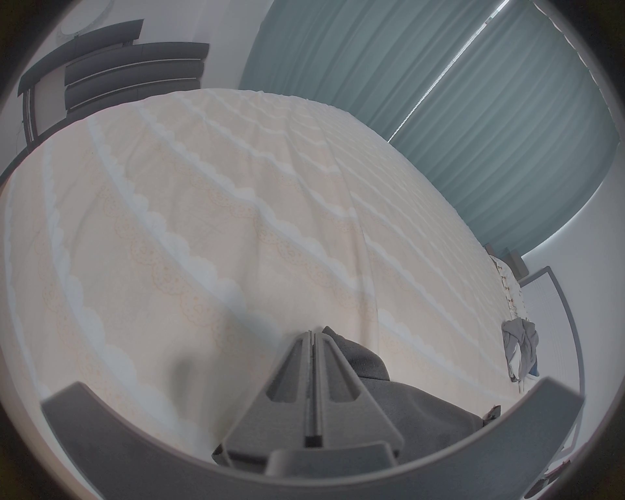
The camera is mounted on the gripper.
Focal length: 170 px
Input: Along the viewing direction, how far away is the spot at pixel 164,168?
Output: 12.2 cm
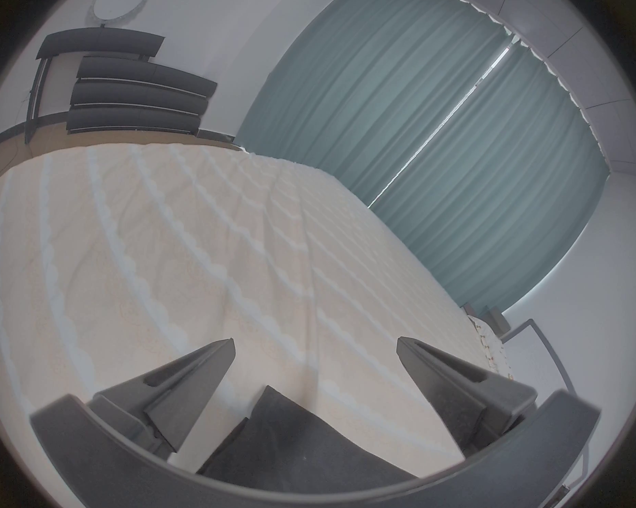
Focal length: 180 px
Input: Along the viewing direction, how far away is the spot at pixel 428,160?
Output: 121.3 cm
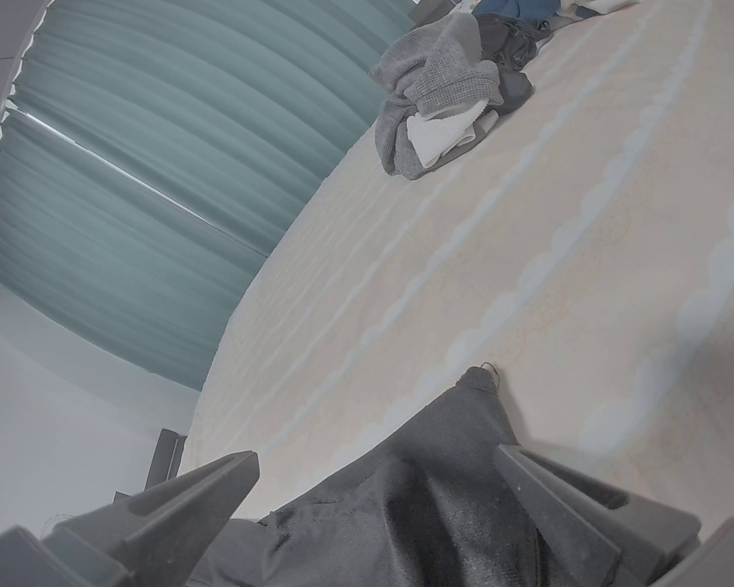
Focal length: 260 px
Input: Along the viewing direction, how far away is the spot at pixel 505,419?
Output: 9.1 cm
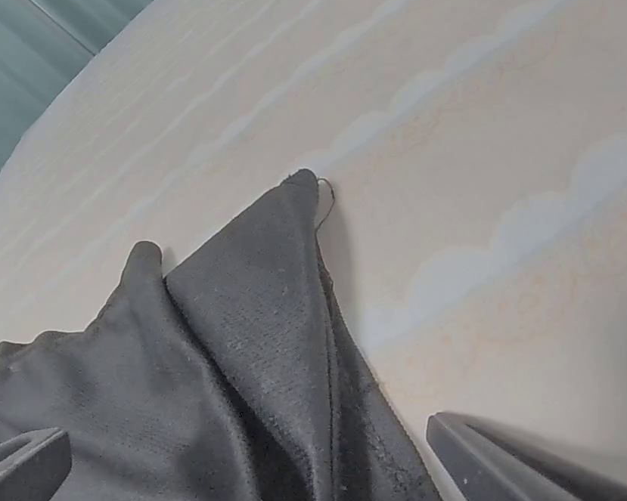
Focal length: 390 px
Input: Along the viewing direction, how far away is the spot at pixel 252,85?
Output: 23.9 cm
